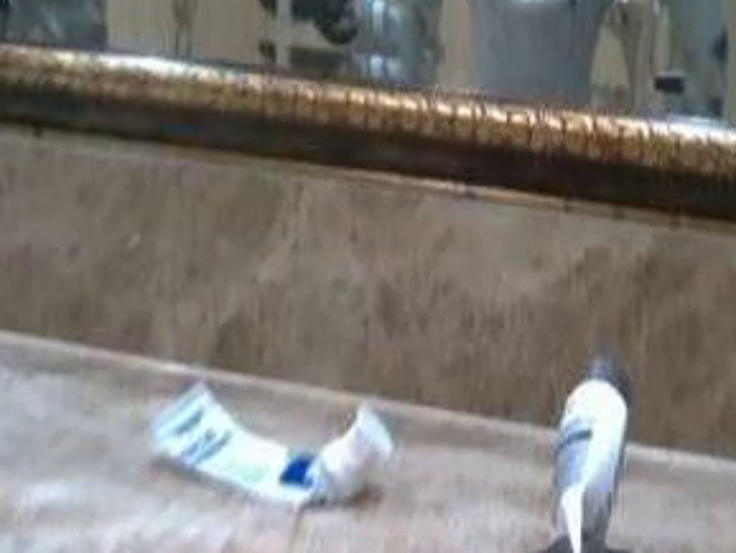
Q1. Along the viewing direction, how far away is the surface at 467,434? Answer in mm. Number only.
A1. 594

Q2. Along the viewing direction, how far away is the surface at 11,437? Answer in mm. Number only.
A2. 575

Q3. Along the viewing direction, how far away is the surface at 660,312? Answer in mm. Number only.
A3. 559

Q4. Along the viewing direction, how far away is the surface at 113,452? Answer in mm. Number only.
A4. 557

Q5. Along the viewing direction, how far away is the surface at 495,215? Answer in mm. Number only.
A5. 592

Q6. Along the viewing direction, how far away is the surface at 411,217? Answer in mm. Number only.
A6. 614

